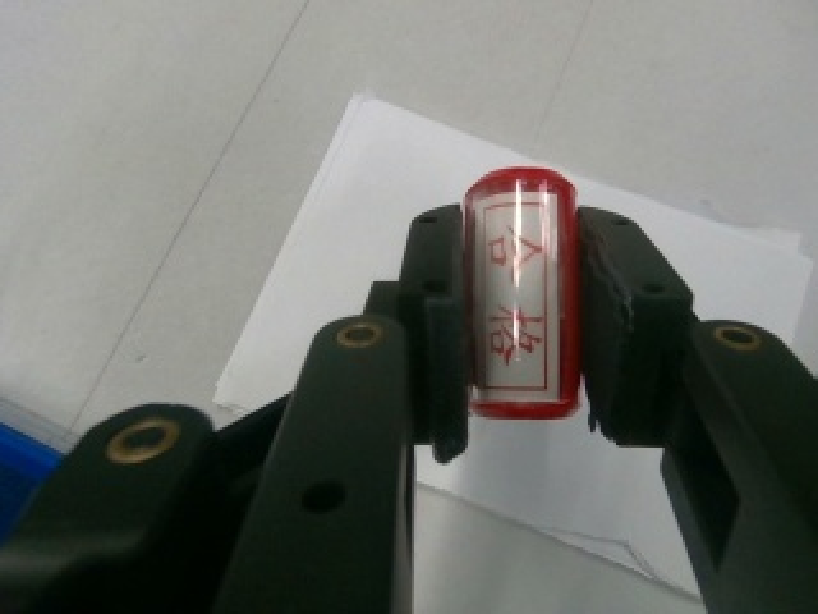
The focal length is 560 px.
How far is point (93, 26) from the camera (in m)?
0.184
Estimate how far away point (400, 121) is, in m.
0.181
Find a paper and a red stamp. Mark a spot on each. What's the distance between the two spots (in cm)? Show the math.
Paper: at (732, 280), depth ≈ 17.4 cm
Red stamp: at (522, 300), depth ≈ 10.1 cm
Gap across the image ≈ 7.2 cm
Depth gap = 17.4 − 10.1 = 7.3 cm
Straight-line distance = √(gap across the image² + depth gap²) = √(7.2² + 7.3²) = 10.3 cm
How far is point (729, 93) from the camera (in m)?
0.193
